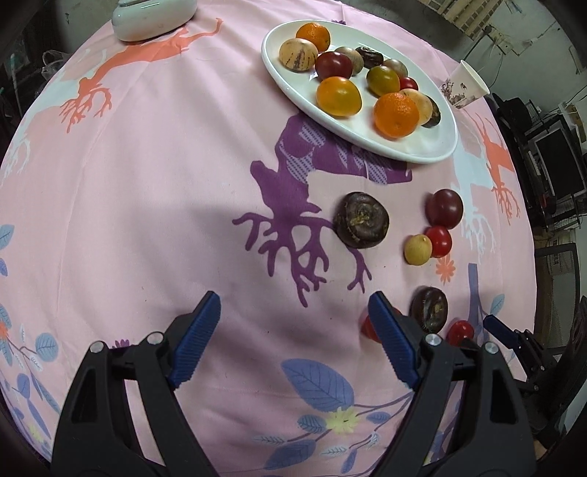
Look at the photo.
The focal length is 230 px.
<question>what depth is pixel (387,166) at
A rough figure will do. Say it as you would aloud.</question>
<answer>twenty centimetres</answer>
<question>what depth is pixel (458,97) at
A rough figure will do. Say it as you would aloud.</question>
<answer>twenty-five centimetres</answer>
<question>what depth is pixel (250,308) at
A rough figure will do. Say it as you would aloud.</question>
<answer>fifteen centimetres</answer>
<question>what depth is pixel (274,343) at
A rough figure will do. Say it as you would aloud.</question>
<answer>fourteen centimetres</answer>
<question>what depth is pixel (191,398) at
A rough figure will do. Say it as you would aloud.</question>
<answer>twelve centimetres</answer>
